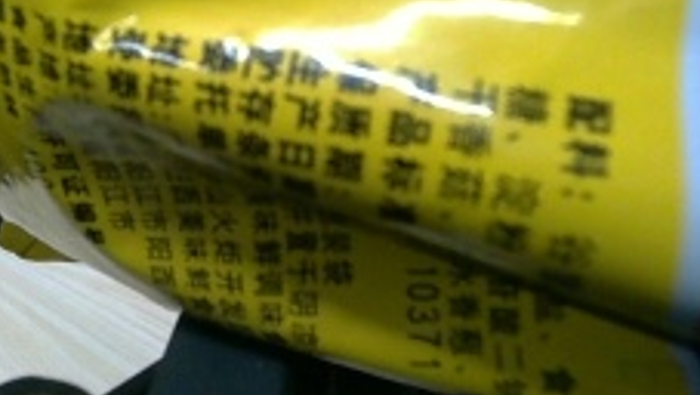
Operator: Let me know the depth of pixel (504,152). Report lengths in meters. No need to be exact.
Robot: ~0.05 m
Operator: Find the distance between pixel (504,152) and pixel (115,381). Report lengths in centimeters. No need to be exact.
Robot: ~25 cm
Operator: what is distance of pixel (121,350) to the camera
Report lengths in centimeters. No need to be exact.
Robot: ~28 cm
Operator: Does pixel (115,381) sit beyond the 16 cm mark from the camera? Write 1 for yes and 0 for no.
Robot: 1
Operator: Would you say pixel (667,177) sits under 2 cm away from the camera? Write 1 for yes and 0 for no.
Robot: 0
